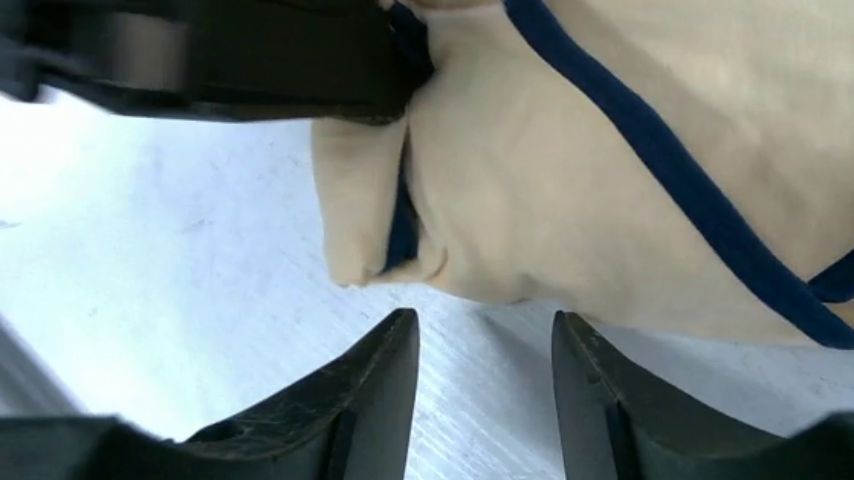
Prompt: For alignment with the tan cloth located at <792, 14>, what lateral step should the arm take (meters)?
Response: right: 0.071 m

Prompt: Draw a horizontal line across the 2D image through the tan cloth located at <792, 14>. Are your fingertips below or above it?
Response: below

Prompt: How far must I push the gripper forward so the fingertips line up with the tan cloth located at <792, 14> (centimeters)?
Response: 4.1 cm

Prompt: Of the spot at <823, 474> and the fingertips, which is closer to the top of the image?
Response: the fingertips

